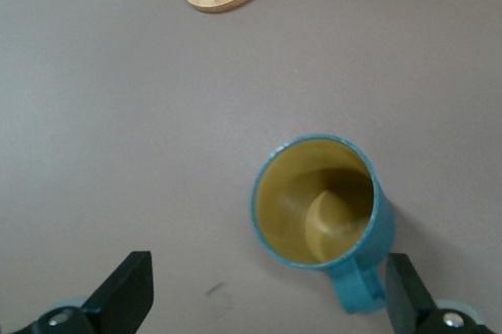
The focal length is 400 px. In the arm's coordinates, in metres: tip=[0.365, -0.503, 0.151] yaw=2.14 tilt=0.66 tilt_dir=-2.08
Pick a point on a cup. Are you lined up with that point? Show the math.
Cup: at (322, 211)
Where the gripper would land if it went straight down: (354, 300)
Offset right in the image ≈ -0.019 m
Offset up in the image ≈ 0.068 m
Image right, in the arm's axes = (cos(yaw), sin(yaw)) = (cos(2.14), sin(2.14)) = (-0.539, 0.842)
Image up, in the arm's axes = (-sin(yaw), cos(yaw)) = (-0.842, -0.539)
Move = offset right * image right + offset up * image up = -0.019 * (-0.539, 0.842) + 0.068 * (-0.842, -0.539) = (-0.047, -0.053) m
Target = tip + move = (0.365, -0.503) + (-0.047, -0.053) = (0.318, -0.556) m
Distance to move = sqrt((-0.047)^2 + (-0.053)^2) = 0.071 m
Lined up (within 0.02 m)? 0.071 >= 0.02, so no
